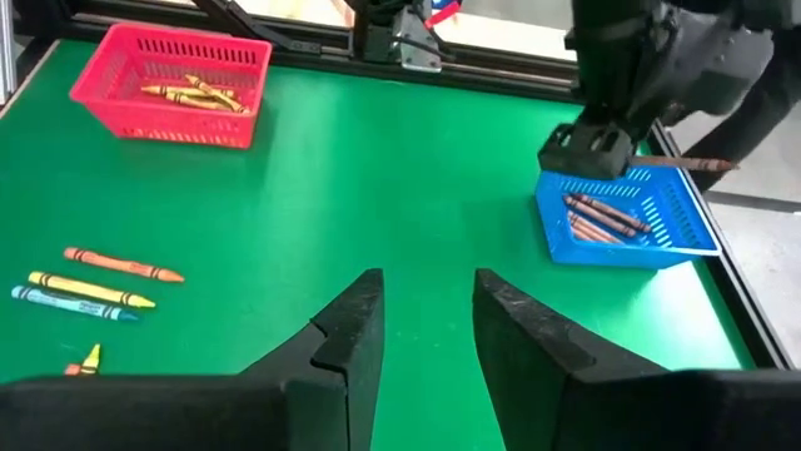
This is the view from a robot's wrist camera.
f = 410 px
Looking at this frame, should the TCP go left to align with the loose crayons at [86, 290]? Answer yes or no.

yes

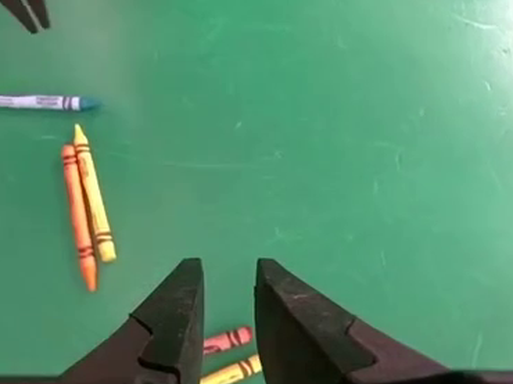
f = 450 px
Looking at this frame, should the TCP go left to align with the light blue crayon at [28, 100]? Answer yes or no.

yes

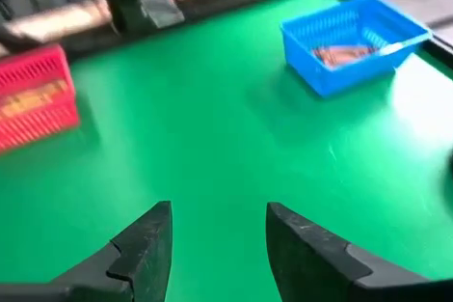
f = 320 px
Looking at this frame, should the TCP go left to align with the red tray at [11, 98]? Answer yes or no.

yes

